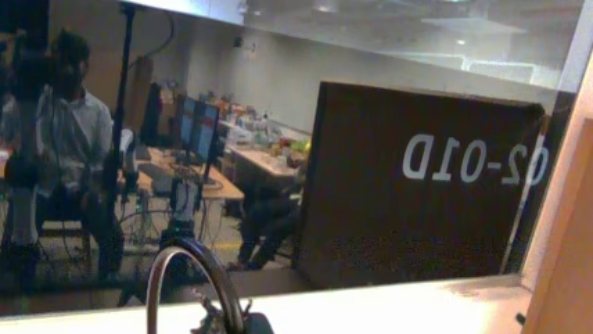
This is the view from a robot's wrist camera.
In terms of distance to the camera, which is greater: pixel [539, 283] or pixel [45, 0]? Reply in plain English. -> Of the pair pixel [539, 283] and pixel [45, 0], the one farther out is pixel [539, 283].
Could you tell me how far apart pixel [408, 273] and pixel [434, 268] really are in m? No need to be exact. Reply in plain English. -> A straight line from pixel [408, 273] to pixel [434, 268] would be 0.07 meters long.
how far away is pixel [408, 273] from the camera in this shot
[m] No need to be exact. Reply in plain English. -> Measured from the camera, pixel [408, 273] is 0.89 meters away.
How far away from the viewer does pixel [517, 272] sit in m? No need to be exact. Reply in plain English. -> The depth at pixel [517, 272] is 1.03 meters.
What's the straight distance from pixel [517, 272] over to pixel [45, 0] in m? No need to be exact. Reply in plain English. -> The distance separating pixel [517, 272] and pixel [45, 0] is roughly 1.03 meters.
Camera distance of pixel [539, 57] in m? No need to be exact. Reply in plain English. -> Pixel [539, 57] has a depth from the camera of 0.93 meters.
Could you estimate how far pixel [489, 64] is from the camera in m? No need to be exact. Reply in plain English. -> Judging by eye, pixel [489, 64] is 0.87 meters from the camera.
